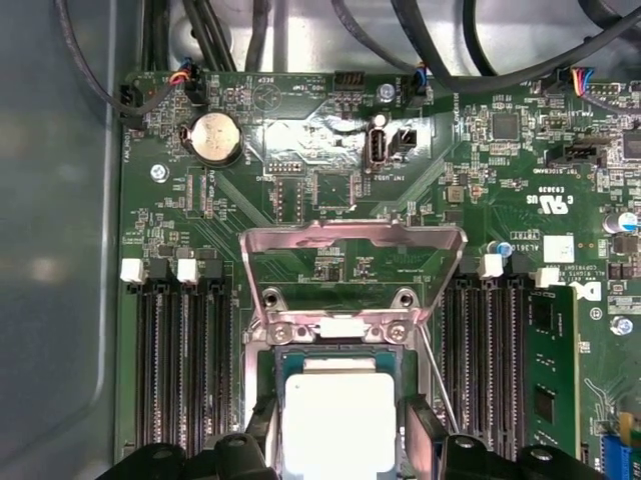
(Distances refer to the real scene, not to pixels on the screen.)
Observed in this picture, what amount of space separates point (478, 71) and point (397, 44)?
0.130 ft

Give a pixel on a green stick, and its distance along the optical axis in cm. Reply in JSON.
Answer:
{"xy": [551, 371], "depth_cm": 14.5}

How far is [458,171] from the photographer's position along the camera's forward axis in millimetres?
169

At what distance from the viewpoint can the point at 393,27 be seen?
0.606 feet

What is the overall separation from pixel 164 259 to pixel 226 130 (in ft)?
0.188

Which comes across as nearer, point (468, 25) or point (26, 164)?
point (26, 164)

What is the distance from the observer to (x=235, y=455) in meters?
0.097

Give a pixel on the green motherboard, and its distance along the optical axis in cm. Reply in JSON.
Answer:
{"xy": [301, 200], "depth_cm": 16.6}

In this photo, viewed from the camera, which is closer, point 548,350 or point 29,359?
point 29,359

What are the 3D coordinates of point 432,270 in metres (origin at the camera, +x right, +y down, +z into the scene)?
(0.047, 0.011, 0.166)

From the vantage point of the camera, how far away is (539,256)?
16.8 cm

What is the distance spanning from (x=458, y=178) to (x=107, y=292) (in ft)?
0.494

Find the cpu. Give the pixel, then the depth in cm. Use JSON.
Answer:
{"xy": [340, 421], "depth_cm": 15.1}

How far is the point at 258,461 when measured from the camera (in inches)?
3.70

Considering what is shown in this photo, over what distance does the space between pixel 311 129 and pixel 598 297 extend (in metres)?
0.142

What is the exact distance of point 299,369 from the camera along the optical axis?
6.15 inches

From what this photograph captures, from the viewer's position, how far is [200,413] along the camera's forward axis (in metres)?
0.159

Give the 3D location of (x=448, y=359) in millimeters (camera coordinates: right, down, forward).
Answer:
(53, 47, 162)

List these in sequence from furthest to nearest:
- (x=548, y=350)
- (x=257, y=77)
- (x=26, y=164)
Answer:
(x=257, y=77)
(x=548, y=350)
(x=26, y=164)

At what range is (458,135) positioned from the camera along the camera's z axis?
0.170 metres
